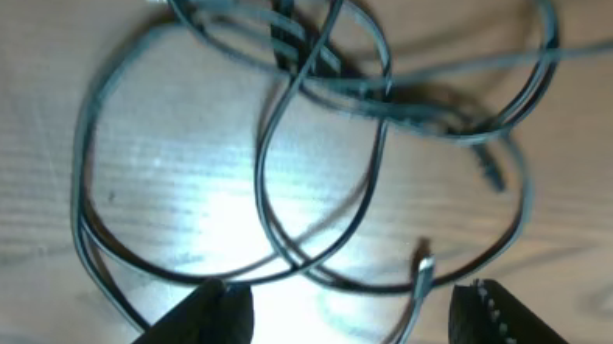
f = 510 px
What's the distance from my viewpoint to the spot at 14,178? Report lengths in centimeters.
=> ~25.7 cm
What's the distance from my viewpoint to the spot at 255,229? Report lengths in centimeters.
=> ~28.3 cm
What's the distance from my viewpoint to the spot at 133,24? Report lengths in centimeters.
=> ~23.4 cm
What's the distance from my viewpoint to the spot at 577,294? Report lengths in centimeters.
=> ~33.0 cm
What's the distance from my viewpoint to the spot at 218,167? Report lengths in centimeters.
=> ~26.6 cm
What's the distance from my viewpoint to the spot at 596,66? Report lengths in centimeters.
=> ~26.8 cm
